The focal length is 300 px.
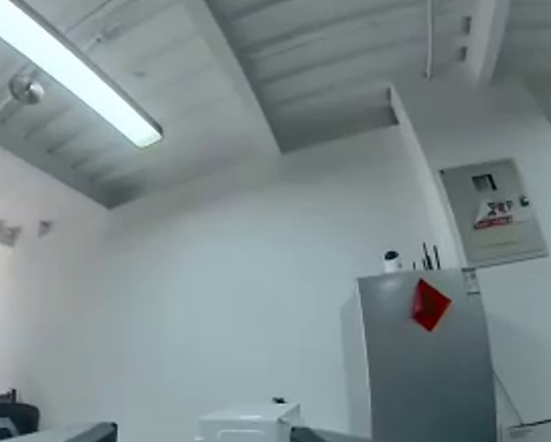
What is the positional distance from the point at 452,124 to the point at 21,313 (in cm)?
411.6

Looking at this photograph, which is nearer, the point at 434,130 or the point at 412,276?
the point at 412,276

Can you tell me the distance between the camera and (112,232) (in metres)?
2.492

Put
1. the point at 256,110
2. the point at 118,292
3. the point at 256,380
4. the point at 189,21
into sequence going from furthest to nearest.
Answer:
the point at 118,292
the point at 256,110
the point at 256,380
the point at 189,21

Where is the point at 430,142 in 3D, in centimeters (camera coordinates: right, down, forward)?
(91.5, -46.9, 180.5)

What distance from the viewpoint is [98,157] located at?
7.372 ft

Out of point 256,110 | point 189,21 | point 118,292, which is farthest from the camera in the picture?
point 118,292

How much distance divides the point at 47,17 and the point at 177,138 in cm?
120.5

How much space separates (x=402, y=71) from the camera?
6.536 feet

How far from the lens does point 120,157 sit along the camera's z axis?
2.305 metres

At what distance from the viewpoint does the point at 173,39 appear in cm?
156.4

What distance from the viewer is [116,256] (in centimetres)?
235.8

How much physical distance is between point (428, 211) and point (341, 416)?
1272 millimetres

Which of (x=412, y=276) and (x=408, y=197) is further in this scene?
(x=408, y=197)

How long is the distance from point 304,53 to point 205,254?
144.5 centimetres

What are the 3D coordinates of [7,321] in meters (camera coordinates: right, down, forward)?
(-2.994, 1.048, 2.475)

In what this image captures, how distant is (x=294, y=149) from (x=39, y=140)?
1948 mm

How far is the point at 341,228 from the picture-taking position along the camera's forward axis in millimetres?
1948

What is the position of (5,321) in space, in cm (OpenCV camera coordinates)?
(-305.5, 106.0, 249.4)

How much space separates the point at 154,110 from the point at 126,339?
169.8 centimetres

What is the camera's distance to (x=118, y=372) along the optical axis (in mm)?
1909

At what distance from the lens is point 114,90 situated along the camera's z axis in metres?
1.337

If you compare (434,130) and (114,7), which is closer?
(114,7)
